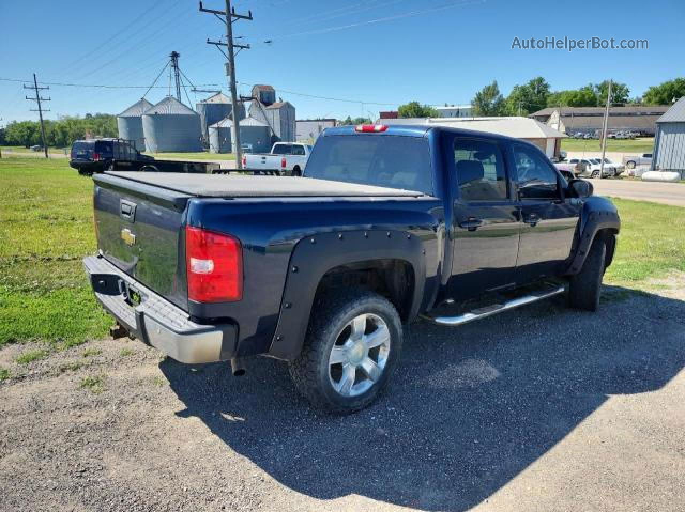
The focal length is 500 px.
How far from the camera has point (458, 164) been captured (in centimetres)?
384

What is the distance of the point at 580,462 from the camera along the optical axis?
9.59 feet

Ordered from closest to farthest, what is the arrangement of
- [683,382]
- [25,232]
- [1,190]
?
[683,382] < [25,232] < [1,190]

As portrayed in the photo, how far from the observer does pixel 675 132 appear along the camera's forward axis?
110 feet

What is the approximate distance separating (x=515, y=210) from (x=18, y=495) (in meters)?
3.90

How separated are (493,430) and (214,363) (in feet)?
6.99

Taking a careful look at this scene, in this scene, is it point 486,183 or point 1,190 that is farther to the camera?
point 1,190

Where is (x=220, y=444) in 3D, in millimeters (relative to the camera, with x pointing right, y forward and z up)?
(-720, 2939, -1115)

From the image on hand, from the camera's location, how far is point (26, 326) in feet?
14.3

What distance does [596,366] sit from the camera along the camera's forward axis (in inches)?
166

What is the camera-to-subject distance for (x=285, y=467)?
2.77 metres

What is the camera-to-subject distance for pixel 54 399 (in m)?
3.32

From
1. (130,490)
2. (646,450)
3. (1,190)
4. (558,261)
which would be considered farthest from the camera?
(1,190)

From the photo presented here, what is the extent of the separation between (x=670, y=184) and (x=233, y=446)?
112 feet

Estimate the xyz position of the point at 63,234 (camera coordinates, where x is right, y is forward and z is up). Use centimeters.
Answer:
(-486, 866, 37)

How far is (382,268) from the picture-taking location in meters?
3.43

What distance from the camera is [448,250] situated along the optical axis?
3.67m

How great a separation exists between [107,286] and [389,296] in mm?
1953

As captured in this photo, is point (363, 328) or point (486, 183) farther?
point (486, 183)

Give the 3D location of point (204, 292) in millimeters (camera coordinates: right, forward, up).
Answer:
(-707, 2541, -185)

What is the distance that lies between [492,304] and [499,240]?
0.66m

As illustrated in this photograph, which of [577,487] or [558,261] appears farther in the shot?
[558,261]

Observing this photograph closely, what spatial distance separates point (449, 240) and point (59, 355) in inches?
125
